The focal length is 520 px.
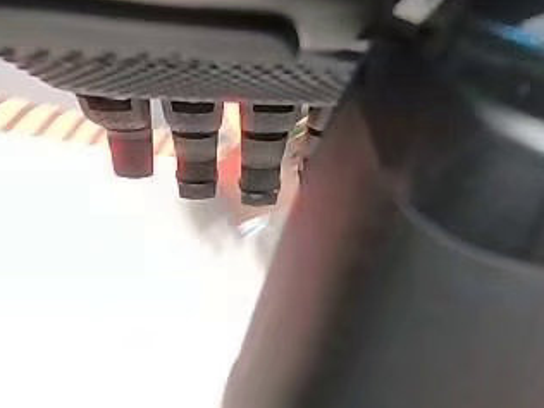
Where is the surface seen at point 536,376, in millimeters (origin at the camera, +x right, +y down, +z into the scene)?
(23, 15, 48)

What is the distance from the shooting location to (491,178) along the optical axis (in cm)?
4.6

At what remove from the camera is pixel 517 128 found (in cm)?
4.6

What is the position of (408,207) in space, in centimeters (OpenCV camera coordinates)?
(1.2, 0.0, 4.9)

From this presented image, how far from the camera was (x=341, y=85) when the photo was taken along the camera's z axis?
73 mm

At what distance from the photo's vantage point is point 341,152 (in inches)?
2.22

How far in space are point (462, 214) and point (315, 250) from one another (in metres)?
0.016

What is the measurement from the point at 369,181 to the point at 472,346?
18 mm

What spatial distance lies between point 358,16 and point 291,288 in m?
0.030

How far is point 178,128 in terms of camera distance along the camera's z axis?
0.124 meters

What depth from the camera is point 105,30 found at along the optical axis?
0.061m

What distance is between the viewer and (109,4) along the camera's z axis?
5.7 cm

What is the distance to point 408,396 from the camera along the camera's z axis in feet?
0.163

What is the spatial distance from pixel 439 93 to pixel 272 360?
0.109 feet

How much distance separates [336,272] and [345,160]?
1.2 centimetres

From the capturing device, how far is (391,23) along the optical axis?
59mm

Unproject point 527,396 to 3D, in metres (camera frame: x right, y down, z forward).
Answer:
(0.023, 0.017, 0.048)
